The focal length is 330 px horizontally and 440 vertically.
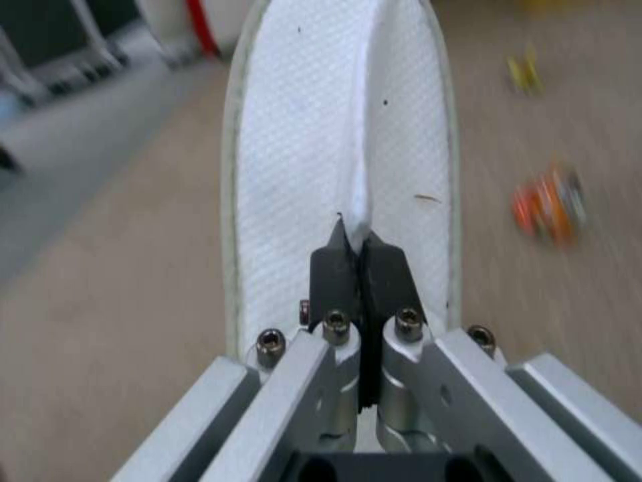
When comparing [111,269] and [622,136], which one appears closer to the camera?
[622,136]

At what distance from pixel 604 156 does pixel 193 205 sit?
2.719 feet

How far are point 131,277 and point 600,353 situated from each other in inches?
30.67

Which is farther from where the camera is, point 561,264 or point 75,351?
point 75,351

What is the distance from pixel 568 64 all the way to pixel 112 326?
1.01m

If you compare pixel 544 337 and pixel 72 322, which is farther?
pixel 72 322

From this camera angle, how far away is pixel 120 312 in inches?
23.96

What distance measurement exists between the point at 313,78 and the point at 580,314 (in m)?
0.35

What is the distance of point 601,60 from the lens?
648 millimetres

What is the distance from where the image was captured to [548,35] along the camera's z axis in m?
0.80

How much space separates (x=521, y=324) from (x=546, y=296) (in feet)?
0.14

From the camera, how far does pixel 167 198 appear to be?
0.90 metres

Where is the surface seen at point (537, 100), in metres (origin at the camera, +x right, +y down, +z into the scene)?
(0.426, -0.208, 0.626)

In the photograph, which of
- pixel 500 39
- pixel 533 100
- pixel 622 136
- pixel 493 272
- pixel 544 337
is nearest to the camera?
pixel 544 337

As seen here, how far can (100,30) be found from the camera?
6.871ft

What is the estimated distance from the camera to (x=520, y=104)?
639 mm

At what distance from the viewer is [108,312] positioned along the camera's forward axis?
0.62 metres

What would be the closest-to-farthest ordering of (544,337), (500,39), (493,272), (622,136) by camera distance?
(544,337) < (493,272) < (622,136) < (500,39)

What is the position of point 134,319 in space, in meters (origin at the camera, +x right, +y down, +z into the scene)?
(-0.345, 0.109, 0.583)

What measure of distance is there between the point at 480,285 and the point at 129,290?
646mm

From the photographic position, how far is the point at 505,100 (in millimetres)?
667

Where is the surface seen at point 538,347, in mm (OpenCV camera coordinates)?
(225, 84, 330)

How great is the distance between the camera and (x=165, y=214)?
831mm
